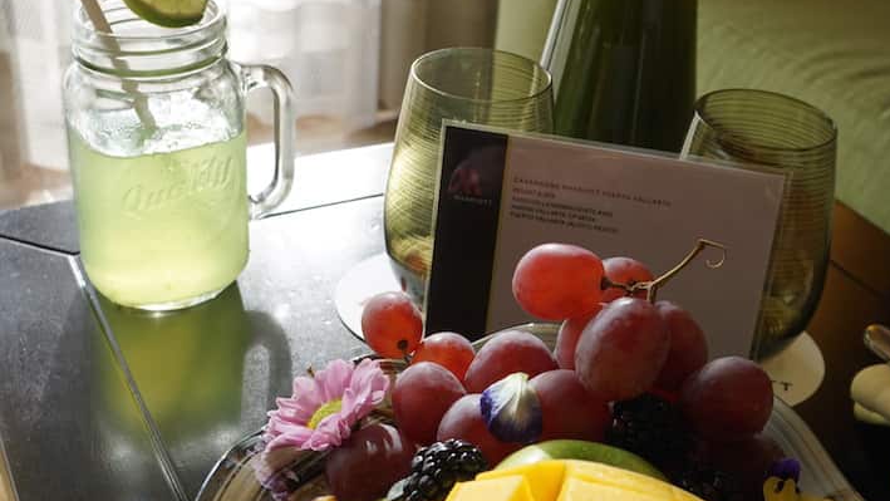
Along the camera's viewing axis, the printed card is 814mm out.
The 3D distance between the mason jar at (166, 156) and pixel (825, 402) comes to 338mm.
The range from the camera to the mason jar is 863mm.
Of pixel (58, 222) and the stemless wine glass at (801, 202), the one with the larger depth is pixel (58, 222).
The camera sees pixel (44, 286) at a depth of 931mm.
